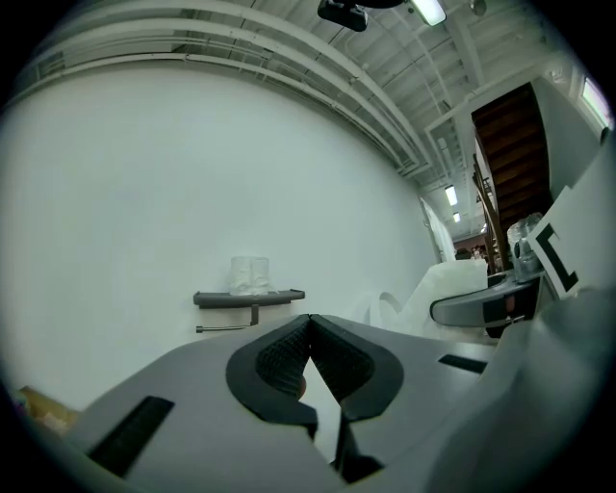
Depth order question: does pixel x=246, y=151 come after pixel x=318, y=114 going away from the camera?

No.

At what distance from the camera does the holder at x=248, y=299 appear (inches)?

That's 13 inches.

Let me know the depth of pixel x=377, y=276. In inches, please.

Maybe 32 inches.

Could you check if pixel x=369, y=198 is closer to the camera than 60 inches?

Yes.

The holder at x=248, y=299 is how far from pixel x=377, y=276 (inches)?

Around 29 inches.

